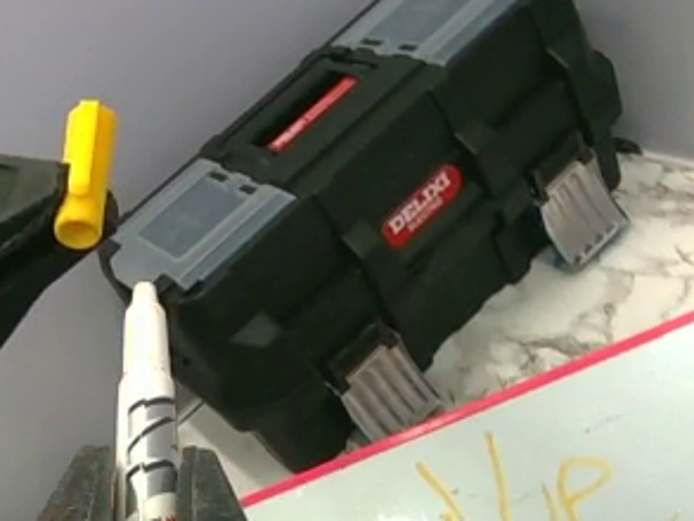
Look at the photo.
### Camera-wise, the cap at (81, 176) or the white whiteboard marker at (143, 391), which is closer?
the white whiteboard marker

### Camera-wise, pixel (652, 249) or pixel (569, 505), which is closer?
pixel (569, 505)

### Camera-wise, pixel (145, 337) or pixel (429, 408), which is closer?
pixel (145, 337)

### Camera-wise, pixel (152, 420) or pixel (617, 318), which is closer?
pixel (152, 420)

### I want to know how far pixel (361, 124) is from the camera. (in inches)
27.9 inches

